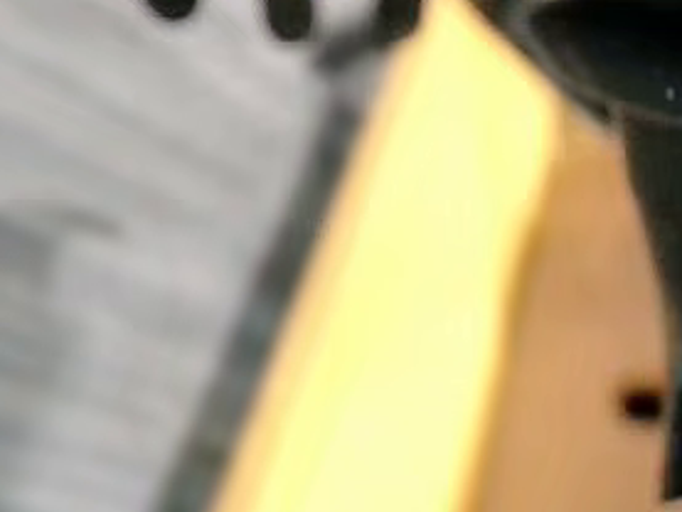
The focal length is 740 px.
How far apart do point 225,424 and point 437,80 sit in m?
0.35

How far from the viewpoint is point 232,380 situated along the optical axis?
67.3 cm

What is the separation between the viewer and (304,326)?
503mm

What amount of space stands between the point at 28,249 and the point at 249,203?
208 mm

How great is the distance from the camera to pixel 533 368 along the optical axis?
543 millimetres

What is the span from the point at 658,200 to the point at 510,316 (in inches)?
20.20

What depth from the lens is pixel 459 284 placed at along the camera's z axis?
555mm

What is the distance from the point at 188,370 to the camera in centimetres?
64.8

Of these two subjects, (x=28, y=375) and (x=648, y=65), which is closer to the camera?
(x=648, y=65)

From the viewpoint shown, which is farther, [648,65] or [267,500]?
[267,500]

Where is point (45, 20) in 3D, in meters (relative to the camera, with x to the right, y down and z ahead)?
(-0.239, -0.190, 0.578)

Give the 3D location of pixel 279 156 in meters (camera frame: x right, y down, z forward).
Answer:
(-0.060, -0.098, 0.720)

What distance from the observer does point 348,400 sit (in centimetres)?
48.9

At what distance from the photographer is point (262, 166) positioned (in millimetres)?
709

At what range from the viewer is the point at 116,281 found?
609mm

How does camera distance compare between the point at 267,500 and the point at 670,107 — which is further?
the point at 267,500

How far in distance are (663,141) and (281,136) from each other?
2.194 ft

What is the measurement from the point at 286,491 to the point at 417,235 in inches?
7.66

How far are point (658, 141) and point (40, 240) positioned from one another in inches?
22.25

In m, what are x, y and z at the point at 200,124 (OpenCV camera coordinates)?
(-0.128, -0.121, 0.668)

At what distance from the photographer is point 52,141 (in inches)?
22.81
